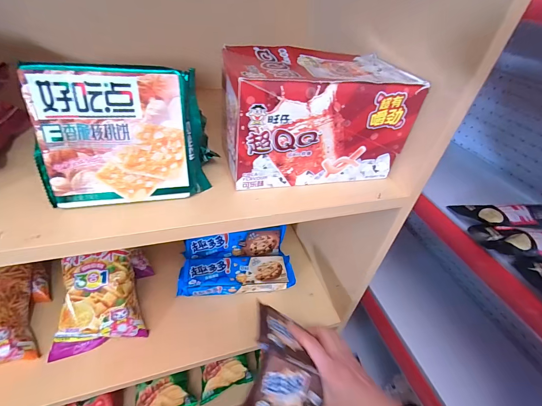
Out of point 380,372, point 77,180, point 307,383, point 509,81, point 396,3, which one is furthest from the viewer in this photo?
point 380,372

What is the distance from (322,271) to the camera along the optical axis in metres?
0.599

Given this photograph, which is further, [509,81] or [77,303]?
[509,81]

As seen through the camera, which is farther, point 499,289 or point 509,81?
point 509,81

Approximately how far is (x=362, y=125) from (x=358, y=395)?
1.098 feet

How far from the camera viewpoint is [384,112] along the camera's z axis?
1.001 feet

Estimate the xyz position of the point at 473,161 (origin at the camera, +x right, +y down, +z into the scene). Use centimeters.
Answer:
(48.0, -9.8, 66.8)

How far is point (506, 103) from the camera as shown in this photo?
64.7cm

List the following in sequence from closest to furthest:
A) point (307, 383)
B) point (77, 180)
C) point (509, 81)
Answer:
point (77, 180), point (307, 383), point (509, 81)

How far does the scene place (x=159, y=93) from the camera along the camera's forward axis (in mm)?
254

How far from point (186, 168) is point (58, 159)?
10.8 centimetres

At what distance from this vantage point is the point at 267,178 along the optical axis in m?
0.323

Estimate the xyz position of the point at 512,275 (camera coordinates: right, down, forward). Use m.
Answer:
(0.351, 0.106, 0.409)

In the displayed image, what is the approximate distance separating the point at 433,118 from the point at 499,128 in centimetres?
52.9

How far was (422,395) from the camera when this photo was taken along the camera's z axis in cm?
58.4

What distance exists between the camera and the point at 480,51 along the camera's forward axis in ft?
0.838

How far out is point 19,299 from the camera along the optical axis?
0.465m

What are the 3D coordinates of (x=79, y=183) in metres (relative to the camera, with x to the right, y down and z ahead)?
(-0.179, -0.019, 0.263)

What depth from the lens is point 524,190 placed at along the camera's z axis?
0.621m

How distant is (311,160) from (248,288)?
34.0cm

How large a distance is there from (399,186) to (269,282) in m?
0.318

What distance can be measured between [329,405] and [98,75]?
450 mm
